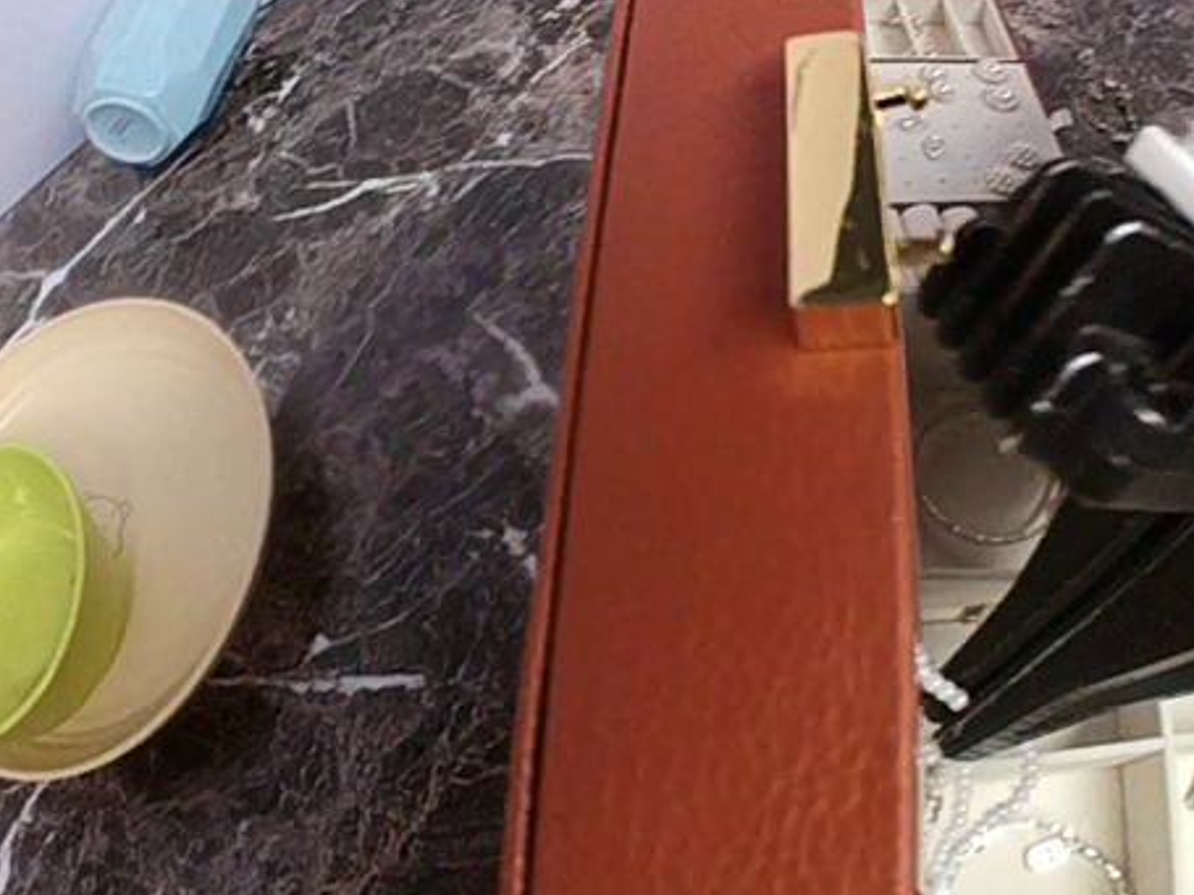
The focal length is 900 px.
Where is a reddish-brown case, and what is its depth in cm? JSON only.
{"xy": [709, 851], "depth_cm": 5.7}
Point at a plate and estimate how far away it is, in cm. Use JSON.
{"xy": [132, 392], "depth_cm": 32.6}
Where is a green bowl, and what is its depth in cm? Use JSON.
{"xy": [6, 589], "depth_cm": 27.6}
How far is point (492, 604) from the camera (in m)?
0.292
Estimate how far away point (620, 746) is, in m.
0.061
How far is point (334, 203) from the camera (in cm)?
38.3
